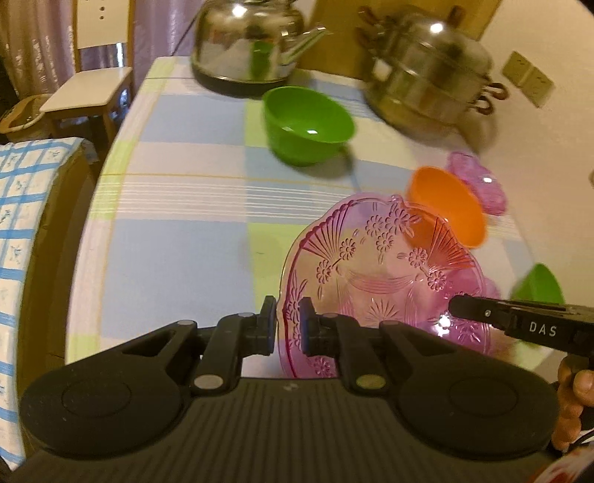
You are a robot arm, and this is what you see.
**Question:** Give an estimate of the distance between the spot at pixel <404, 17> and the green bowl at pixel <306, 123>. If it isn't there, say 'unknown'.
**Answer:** That's roughly 321 mm.

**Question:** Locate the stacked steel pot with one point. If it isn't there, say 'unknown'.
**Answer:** <431, 74>

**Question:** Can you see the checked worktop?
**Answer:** yes

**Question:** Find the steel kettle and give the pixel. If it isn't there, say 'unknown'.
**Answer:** <253, 41>

